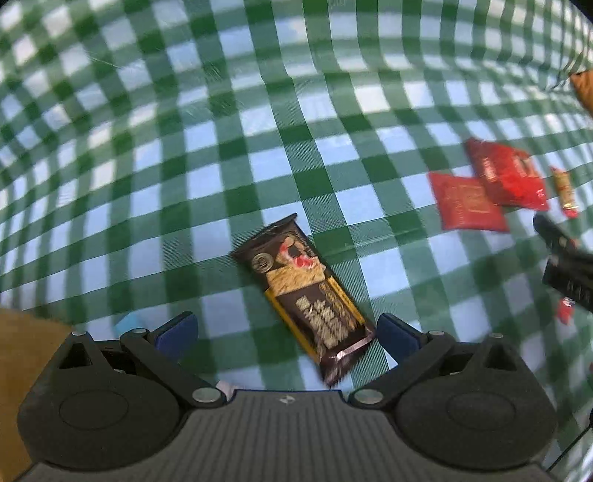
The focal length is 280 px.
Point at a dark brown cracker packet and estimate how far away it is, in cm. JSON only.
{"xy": [303, 290], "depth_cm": 18.1}
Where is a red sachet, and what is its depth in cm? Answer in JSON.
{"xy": [464, 204], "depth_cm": 20.7}
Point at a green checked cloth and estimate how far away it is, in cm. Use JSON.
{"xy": [161, 129], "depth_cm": 25.3}
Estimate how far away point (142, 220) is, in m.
0.222
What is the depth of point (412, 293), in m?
0.187
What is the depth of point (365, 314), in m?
0.185
